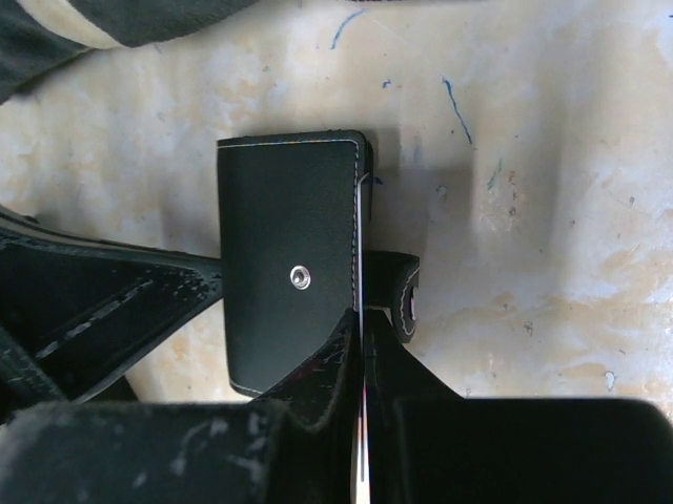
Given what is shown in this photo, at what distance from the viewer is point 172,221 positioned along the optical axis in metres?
0.24

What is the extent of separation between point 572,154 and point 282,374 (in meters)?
0.13

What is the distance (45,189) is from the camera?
0.29 meters

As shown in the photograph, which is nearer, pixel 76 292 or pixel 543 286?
pixel 543 286

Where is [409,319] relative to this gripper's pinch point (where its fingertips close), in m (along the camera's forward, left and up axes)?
(0.015, -0.017, -0.003)

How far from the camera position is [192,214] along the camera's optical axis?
23.0cm

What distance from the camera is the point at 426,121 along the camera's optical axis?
0.16 metres

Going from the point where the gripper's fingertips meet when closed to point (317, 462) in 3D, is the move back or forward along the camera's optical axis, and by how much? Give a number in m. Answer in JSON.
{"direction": "back", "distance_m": 0.100}

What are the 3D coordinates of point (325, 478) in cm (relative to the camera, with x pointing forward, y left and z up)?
(5.4, 0.1, -2.7)

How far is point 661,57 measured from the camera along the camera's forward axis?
12.1cm

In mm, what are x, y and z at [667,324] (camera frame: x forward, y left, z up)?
(130, -102, -23)

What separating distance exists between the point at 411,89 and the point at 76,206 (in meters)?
0.22

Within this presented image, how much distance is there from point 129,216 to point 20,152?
0.11 metres

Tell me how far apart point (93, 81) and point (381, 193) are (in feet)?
0.59

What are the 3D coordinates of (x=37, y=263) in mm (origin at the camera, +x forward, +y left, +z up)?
(174, 108, -4)

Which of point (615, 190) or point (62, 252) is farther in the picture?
point (62, 252)

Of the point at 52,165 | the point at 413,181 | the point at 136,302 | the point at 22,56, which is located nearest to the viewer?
the point at 413,181

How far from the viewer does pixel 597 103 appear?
131 millimetres

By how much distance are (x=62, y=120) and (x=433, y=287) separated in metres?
0.24

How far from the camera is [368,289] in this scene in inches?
6.15

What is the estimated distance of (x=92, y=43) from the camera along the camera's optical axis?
0.20 metres

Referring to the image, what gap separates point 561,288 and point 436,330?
1.91 inches

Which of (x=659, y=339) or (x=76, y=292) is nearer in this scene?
(x=659, y=339)

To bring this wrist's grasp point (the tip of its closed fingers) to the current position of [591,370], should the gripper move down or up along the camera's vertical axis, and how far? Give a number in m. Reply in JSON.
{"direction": "down", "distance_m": 0.018}

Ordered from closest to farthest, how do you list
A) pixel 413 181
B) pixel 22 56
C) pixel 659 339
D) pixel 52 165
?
pixel 659 339, pixel 413 181, pixel 22 56, pixel 52 165

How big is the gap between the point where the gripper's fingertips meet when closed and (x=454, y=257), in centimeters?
4.1

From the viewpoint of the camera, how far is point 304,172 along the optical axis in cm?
16.4
